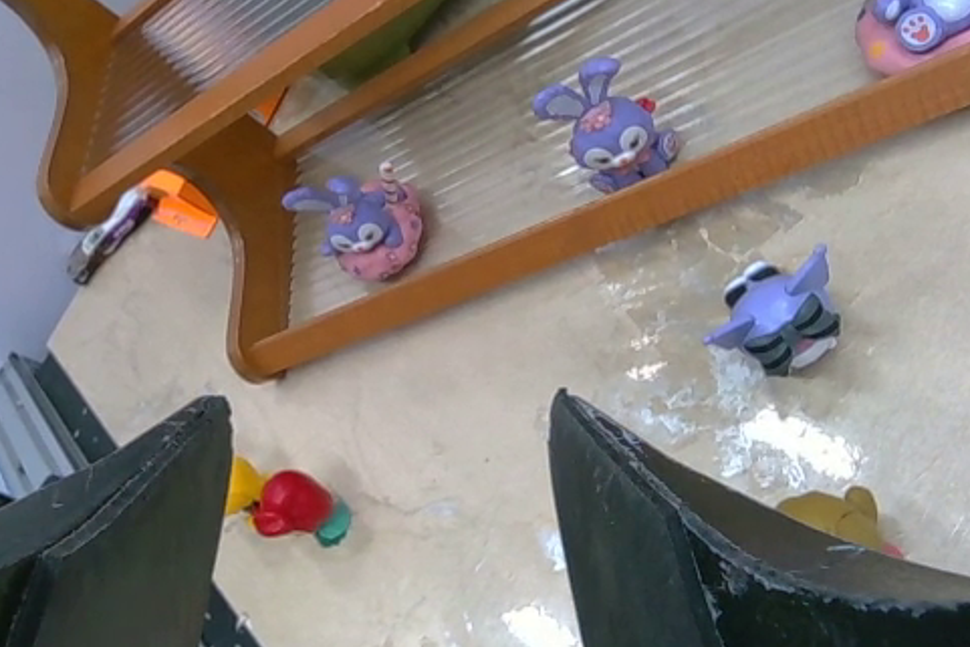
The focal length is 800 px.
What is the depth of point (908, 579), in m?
0.061
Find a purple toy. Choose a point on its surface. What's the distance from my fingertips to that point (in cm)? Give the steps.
Where the fingertips would meet: at (385, 412), depth ≈ 14.9 cm
Purple toy: at (616, 142), depth ≈ 34.4 cm
Ahead = object depth - fingertip depth = 34.4 - 14.9 = 19.5 cm
Right of the fingertips ≈ 9.8 cm
Down from the fingertips ≈ -9.4 cm
Straight-line distance = sqrt(ahead^2 + right^2 + down^2) = sqrt(19.5^2 + 9.8^2 + (-9.4)^2) = 23.8 cm
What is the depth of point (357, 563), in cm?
40.3
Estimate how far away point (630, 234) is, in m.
0.358
